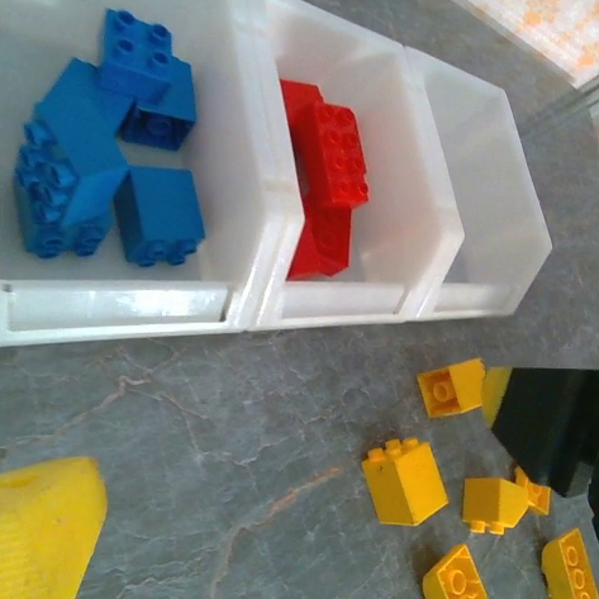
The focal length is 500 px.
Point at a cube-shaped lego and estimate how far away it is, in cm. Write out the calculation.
Pixel: (451, 389)
Edges: (449, 367), (461, 412)
Span in pixels = sqrt((461 - 449)^2 + (412 - 367)^2) = 47 px
Real span: about 3.1 cm
Depth = focal length * real span / span in pixels = 500 * 3.1 / 47 = 33.0 cm
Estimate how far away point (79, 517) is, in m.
0.088
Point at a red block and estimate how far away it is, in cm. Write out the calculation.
Pixel: (324, 131)
Edges: (318, 101), (340, 208)
Span in pixels = sqrt((340 - 318)^2 + (208 - 101)^2) = 109 px
Real span: about 6.7 cm
Depth = focal length * real span / span in pixels = 500 * 6.7 / 109 = 30.7 cm
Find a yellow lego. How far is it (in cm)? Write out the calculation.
Pixel: (403, 479)
Edges: (371, 493), (438, 471)
Span in pixels = sqrt((438 - 371)^2 + (493 - 471)^2) = 71 px
Real span: about 4.3 cm
Depth = focal length * real span / span in pixels = 500 * 4.3 / 71 = 30.3 cm
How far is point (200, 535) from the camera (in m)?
0.241
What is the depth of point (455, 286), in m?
0.341
